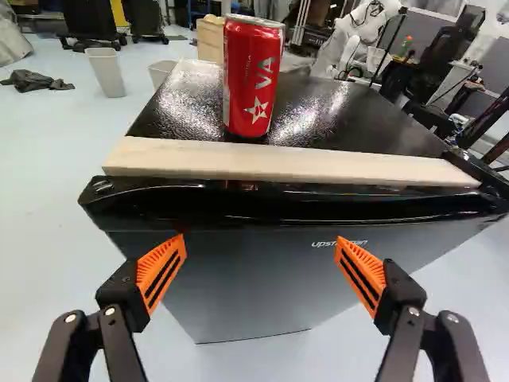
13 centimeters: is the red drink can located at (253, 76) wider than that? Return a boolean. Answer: False
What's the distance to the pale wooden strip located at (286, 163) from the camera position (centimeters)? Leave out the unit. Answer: 20.8
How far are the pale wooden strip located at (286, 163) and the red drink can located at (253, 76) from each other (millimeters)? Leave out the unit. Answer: 91
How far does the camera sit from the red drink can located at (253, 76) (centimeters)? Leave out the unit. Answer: 18.5
